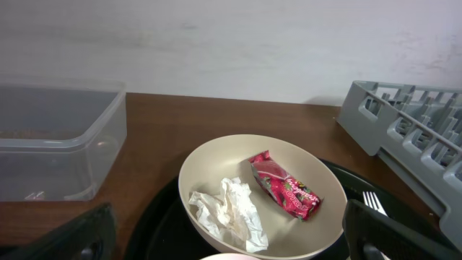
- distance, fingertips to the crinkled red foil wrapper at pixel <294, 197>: 22.3 cm
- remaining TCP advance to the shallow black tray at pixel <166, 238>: 10.8 cm
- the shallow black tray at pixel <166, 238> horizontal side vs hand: left
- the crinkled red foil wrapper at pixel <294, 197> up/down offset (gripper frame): down by 13.4 cm
